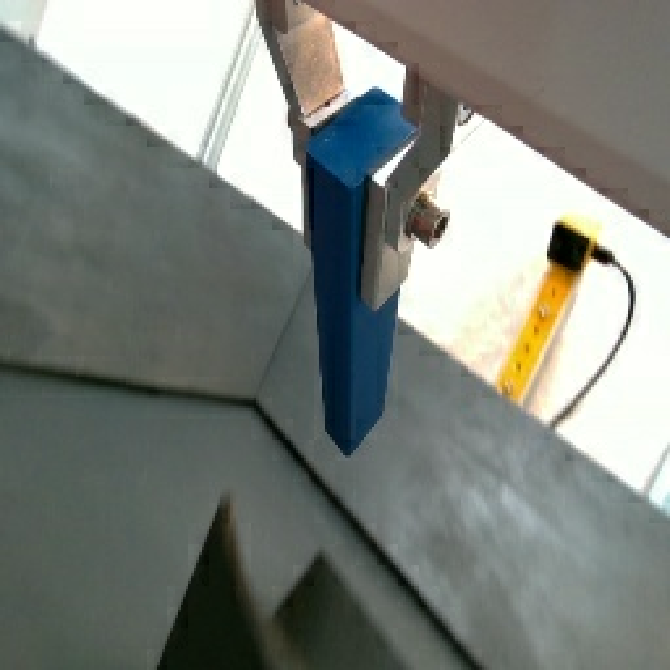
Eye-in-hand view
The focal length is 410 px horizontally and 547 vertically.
Camera-to-surface at (124, 273) range, in centimetres?
=> 37.0 centimeters
Would you say the surface at (461, 406) or the surface at (45, 247) is farther from the camera?
=> The surface at (461, 406)
Estimate the camera's range to the surface at (386, 509). (in centimetres)
=> 38.8 centimeters
What's the depth to the surface at (137, 270), in centimetres?
=> 38.2 centimeters
Judging from the image, how far is the surface at (124, 273) from the surface at (137, 270), in centimetres?
=> 1.3 centimeters
i need the depth for the surface at (27, 168)
(in centimetres)
=> 31.9 centimeters
